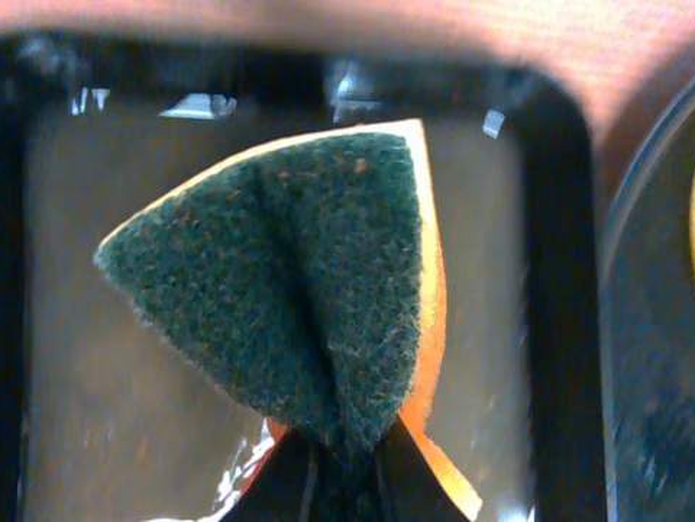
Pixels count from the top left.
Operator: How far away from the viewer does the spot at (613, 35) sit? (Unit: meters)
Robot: Looks like 0.199 meters.
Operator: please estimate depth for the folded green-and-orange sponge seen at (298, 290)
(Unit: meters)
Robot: Maybe 0.072 meters.
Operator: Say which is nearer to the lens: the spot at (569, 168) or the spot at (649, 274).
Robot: I'd say the spot at (569, 168).
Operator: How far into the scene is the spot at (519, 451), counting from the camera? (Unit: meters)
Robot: Close to 0.175 meters.
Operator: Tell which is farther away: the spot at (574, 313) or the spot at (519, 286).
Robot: The spot at (519, 286) is more distant.
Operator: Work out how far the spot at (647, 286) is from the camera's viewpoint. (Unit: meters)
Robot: Maybe 0.190 meters.
